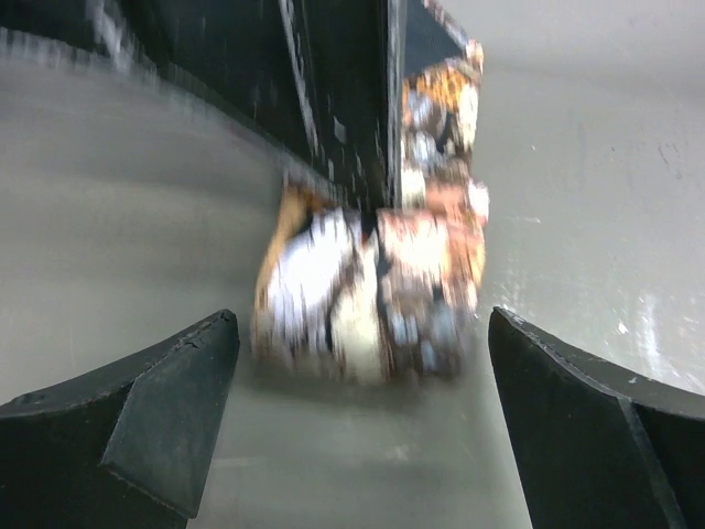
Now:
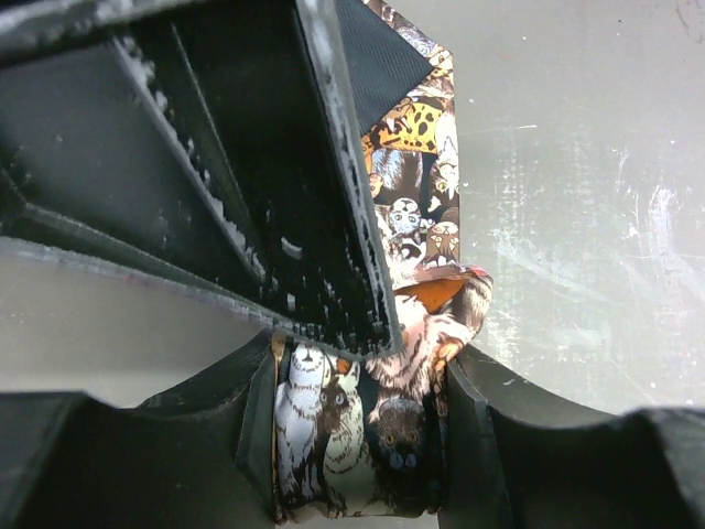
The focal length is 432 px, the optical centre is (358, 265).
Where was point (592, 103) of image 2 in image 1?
[589, 210]
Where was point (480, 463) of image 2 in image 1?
on the gripper
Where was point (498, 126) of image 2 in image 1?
[506, 215]
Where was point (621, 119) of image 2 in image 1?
[614, 228]
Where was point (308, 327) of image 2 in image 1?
moved
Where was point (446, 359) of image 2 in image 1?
moved
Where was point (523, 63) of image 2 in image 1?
[532, 168]
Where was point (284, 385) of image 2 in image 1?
moved
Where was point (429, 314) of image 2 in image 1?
moved
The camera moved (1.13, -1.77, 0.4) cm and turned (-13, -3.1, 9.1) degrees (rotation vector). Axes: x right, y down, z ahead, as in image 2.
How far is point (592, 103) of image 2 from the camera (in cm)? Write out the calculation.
In image 1: (589, 210)
Lens distortion: small
Corrected for the turn = (589, 210) rotated by (13, 3.1, -9.1) degrees = (616, 60)
Parallax in y = 60 - 103 = -43 px
Pixels from centre = 60 - 265 = -205 px
Depth = (focal length * move down - pixels from centre * move ahead) / parallax = (432 * (-1.77) - (-205) * 0.4) / (-43) = (-764.64 - (-82)) / (-43) = -682.64 / (-43) = 15.9 cm
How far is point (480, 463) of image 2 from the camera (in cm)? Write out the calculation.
In image 1: it moves with the camera, so can't triangulate
Estimated depth: about 7.2 cm
